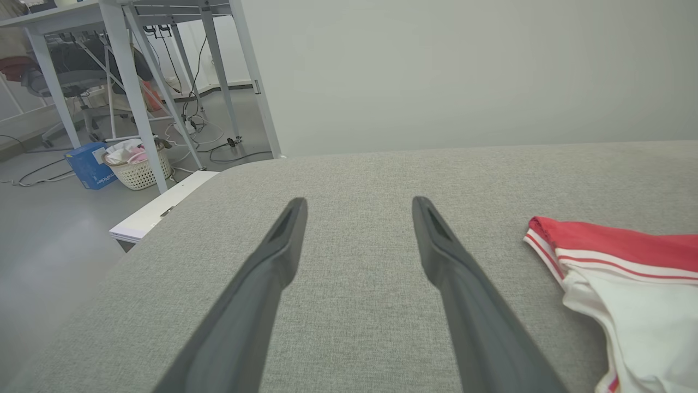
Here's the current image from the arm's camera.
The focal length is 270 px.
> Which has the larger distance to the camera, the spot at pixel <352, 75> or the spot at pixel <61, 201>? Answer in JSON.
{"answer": "spot at pixel <61, 201>"}
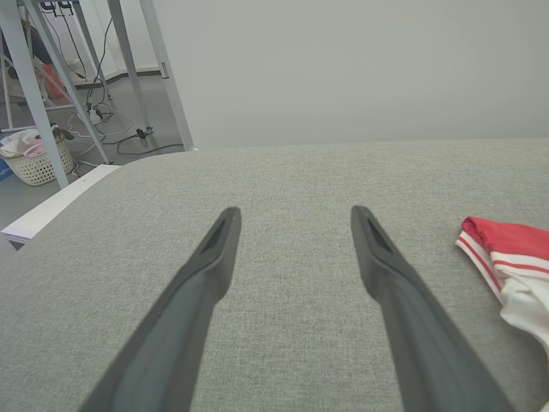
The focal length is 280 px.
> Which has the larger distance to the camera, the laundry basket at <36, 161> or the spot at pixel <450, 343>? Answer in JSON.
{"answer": "laundry basket at <36, 161>"}
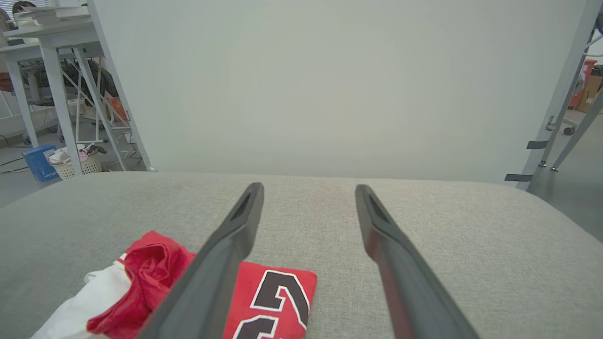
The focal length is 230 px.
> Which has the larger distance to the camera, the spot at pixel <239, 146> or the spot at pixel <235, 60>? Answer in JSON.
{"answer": "spot at pixel <239, 146>"}
